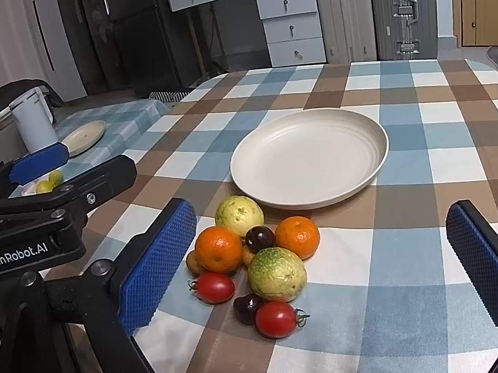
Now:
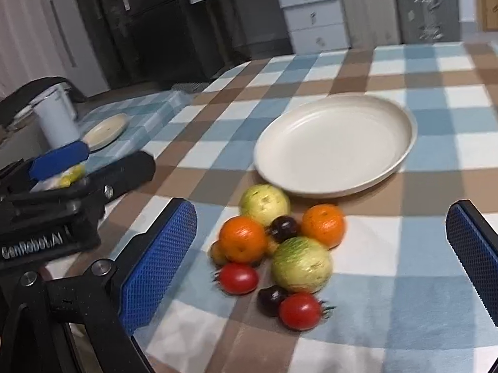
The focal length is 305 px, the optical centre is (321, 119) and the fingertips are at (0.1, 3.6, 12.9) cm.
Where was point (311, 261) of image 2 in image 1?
[286, 270]
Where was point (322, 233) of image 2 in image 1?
[296, 244]
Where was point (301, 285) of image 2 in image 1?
[276, 294]
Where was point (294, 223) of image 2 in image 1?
[270, 233]
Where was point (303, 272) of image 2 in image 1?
[278, 281]
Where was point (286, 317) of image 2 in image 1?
[262, 325]
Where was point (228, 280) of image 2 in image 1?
[205, 289]
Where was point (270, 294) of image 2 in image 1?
[246, 302]
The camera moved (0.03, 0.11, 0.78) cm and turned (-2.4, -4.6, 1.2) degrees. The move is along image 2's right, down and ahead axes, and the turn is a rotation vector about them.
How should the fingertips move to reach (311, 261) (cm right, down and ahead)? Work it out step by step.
Match in image 1: (286, 270)
Lens distortion: too large to triangulate
Estimated depth: about 22.2 cm
Right of the camera: about -0.7 cm
Down from the camera: about 11.2 cm
Offset = (right, down, depth) - fingertips = (-0.7, 11.2, 22.2) - (0.1, 3.6, 12.9) = (-0.8, 7.6, 9.3) cm
If I closed now, would that point be between the fingertips? no
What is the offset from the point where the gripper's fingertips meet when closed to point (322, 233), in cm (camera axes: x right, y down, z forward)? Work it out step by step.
Match in image 1: (296, 244)
Lens distortion: small
Without the rotation = (296, 244) rotated by (2.4, 4.6, -1.2) degrees = (323, 229)
Disparity in y = 229 - 233 = -4 px, too small to triangulate
Estimated depth: about 26.0 cm
Right of the camera: about 0.1 cm
Down from the camera: about 10.3 cm
Offset = (right, down, depth) - fingertips = (0.1, 10.3, 26.0) - (0.1, 3.6, 12.9) = (0.0, 6.7, 13.1) cm
If I closed now, would that point be between the fingertips? no
